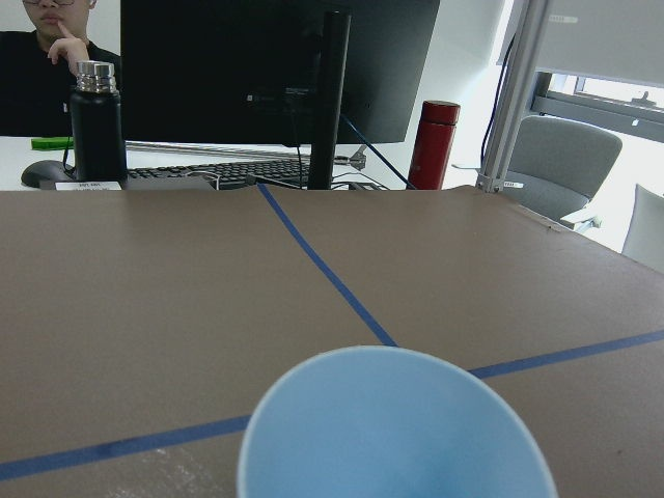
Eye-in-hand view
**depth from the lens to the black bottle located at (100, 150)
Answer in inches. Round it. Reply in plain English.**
The estimated depth of the black bottle located at (100, 150) from the camera is 26 inches.

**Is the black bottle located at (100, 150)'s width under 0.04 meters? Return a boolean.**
false

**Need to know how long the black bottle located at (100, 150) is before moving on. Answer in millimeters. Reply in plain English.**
A ruler laid along the black bottle located at (100, 150) would read about 161 millimeters.

